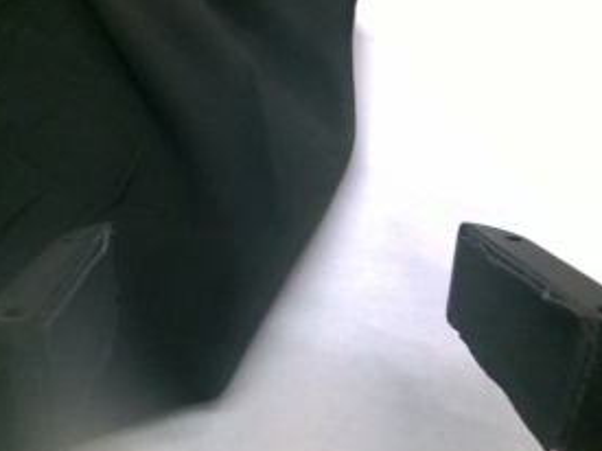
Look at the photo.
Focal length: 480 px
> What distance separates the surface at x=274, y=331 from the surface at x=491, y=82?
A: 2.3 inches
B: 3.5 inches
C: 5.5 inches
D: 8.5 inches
C
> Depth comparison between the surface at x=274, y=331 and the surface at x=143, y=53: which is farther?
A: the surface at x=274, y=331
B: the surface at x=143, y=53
B
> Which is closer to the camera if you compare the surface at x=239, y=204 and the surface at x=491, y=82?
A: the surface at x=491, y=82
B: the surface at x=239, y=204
B
